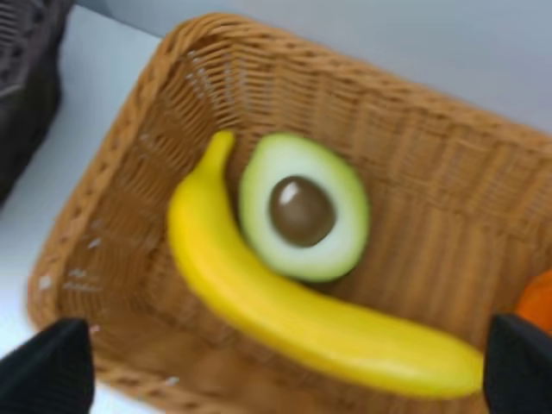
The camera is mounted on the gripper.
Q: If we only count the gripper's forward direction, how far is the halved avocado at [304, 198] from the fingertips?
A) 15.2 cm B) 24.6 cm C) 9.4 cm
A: A)
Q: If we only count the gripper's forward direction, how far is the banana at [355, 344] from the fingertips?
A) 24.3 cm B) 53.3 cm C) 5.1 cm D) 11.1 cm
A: D)
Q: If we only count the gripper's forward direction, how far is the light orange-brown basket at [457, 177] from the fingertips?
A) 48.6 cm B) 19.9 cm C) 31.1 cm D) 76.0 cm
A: B)
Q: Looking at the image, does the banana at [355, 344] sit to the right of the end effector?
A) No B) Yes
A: B)
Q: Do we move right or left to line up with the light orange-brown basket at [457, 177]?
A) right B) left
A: A)
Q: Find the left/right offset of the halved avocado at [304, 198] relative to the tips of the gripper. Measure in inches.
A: Right by 0.4 in.
